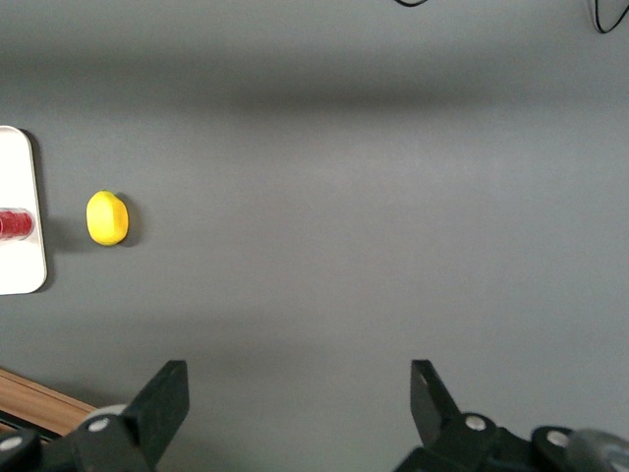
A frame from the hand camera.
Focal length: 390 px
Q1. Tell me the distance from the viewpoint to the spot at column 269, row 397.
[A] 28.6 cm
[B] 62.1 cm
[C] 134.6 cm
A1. B

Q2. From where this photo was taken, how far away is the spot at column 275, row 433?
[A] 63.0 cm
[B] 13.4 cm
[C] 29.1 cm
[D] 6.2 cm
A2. A

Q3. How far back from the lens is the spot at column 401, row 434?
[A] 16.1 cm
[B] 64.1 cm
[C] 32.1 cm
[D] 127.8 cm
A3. B

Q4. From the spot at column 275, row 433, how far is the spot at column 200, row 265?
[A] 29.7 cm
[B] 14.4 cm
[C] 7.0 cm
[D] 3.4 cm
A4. A

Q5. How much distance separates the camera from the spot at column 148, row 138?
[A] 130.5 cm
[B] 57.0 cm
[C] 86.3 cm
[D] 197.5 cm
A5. B

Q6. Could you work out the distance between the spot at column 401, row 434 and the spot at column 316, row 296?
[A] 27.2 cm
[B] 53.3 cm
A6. A

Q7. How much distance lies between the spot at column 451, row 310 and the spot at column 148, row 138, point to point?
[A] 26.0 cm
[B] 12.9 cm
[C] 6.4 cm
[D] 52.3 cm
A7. D

